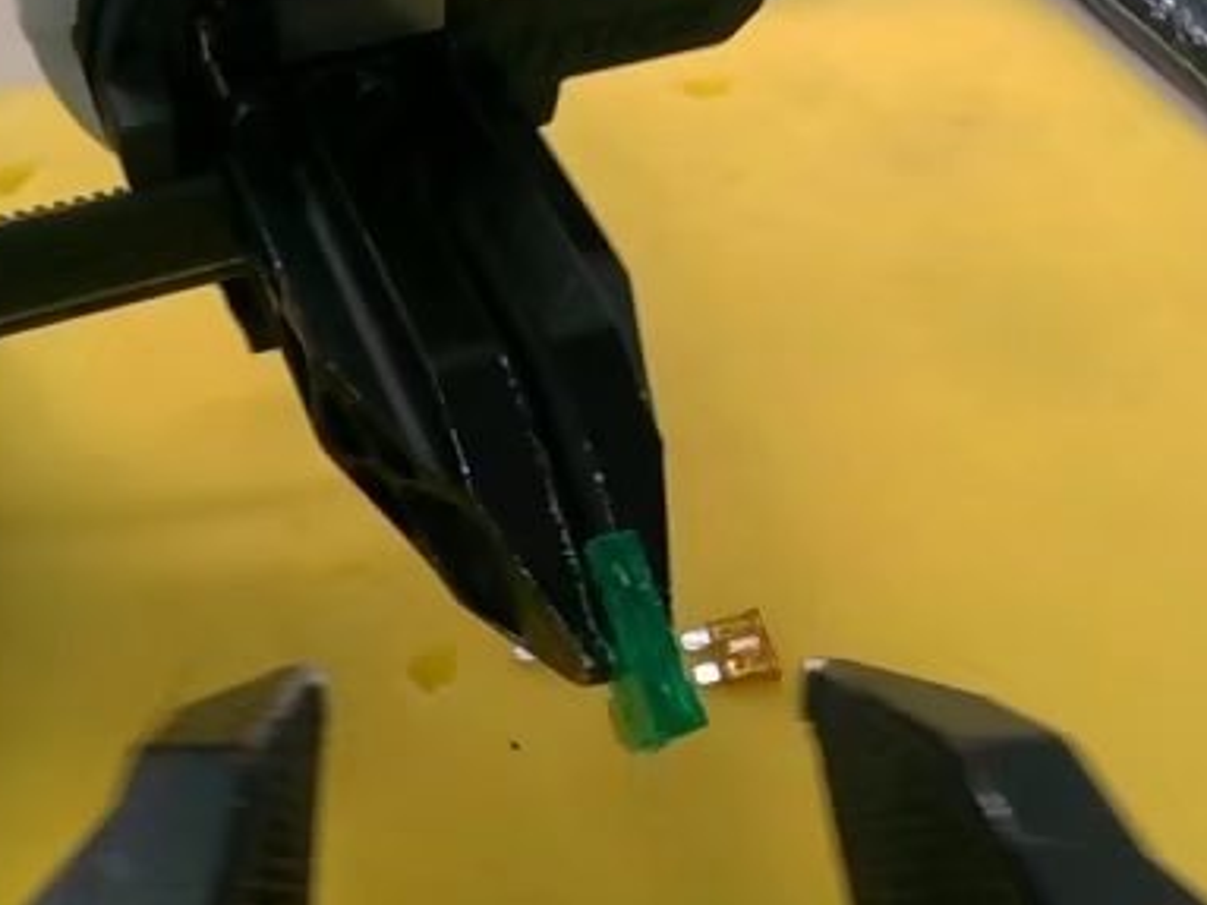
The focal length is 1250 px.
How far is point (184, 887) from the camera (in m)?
0.066
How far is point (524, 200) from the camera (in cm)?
13.4
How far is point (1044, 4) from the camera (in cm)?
50.7
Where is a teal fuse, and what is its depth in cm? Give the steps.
Pixel: (657, 707)
Edges: (595, 539), (669, 743)
Size in pixels = sqrt((669 - 595)^2 + (743 - 539)^2) = 217 px
Real size: about 2.2 cm
Distance from the camera = focal length * real size / size in pixels = 1250 * 2.2 / 217 = 12.7 cm
